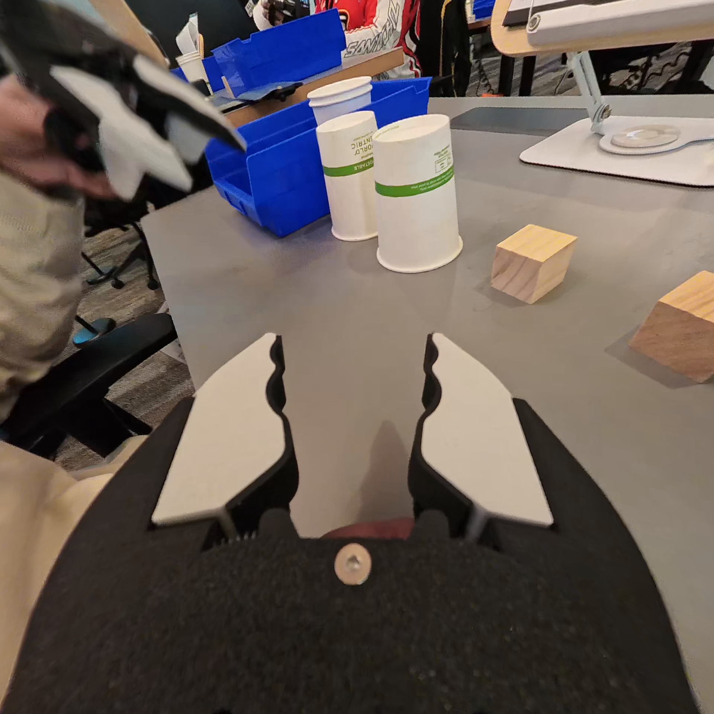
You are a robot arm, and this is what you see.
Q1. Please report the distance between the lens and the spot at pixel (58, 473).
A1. 26.2cm

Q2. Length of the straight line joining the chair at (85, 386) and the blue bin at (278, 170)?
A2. 34.2cm

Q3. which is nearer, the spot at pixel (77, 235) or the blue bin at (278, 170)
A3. the spot at pixel (77, 235)

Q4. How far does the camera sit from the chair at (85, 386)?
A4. 35.1cm

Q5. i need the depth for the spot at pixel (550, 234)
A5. 22.6cm

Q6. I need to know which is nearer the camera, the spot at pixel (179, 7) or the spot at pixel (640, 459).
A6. the spot at pixel (640, 459)

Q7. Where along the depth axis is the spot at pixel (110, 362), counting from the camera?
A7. 36.8cm

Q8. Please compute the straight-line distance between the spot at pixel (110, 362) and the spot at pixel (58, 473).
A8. 14.9cm

